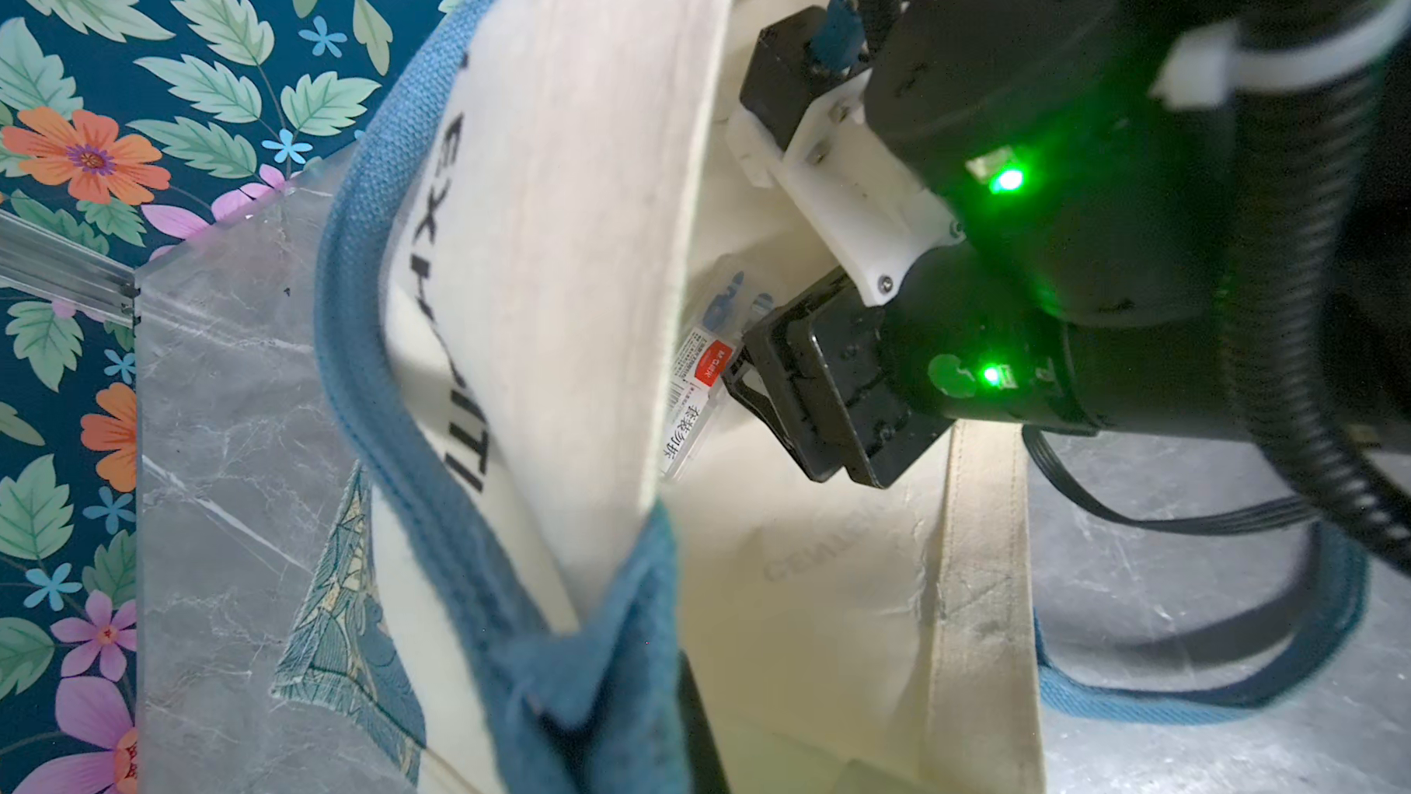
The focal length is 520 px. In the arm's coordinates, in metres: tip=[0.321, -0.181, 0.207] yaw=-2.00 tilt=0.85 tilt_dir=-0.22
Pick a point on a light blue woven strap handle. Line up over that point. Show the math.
Light blue woven strap handle: at (1172, 713)
Where the gripper would land: (750, 617)
Offset right in the image ≈ 0.177 m
Offset up in the image ≈ -0.034 m
Image right, in the arm's axes = (cos(yaw), sin(yaw)) = (cos(-2.00), sin(-2.00)) = (-0.416, -0.909)
Image up, in the arm's axes = (-sin(yaw), cos(yaw)) = (0.909, -0.416)
Move = offset right * image right + offset up * image up = 0.177 * (-0.416, -0.909) + (-0.034) * (0.909, -0.416) = (-0.105, -0.147) m
Goal = tip + move = (0.321, -0.181) + (-0.105, -0.147) = (0.216, -0.328) m
Length of the move = sqrt((-0.105)^2 + (-0.147)^2) = 0.181 m
Lined up already (within 0.02 m)? 0.181 >= 0.02, so no
